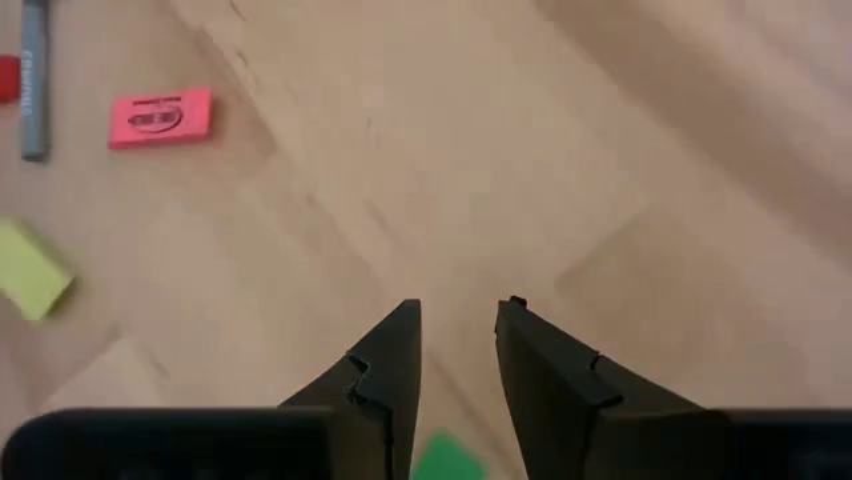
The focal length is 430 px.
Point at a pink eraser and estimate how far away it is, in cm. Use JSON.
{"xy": [155, 120], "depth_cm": 17.4}
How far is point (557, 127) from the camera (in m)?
0.155
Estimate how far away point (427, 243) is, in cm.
15.5
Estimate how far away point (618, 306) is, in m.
0.141
